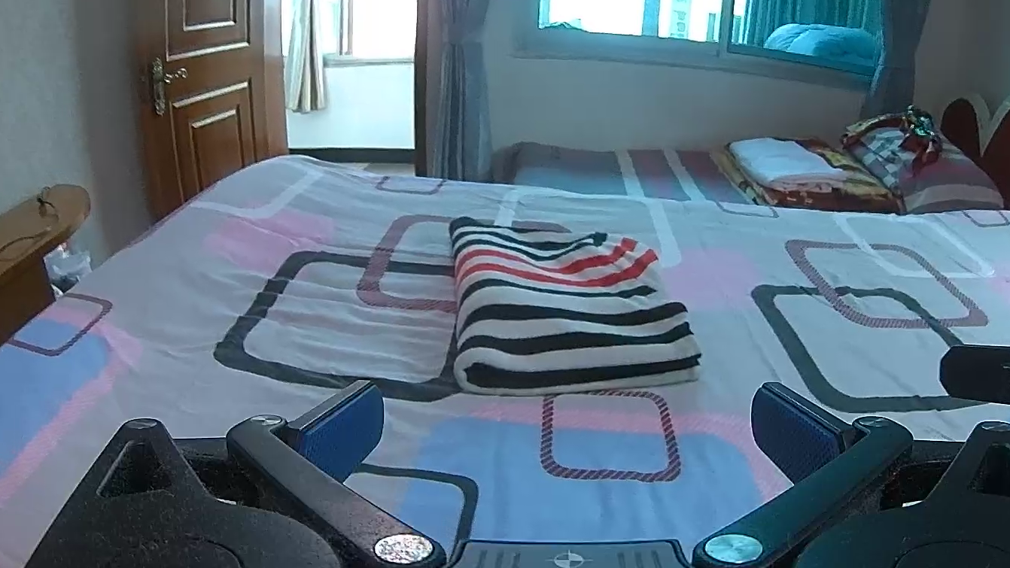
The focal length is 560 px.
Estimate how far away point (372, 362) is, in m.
0.48
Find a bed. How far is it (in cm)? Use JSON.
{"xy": [720, 484], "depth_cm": 37.9}
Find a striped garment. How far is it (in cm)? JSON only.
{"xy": [570, 308], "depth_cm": 49.9}
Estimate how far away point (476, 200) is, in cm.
84.8
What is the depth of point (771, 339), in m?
0.56
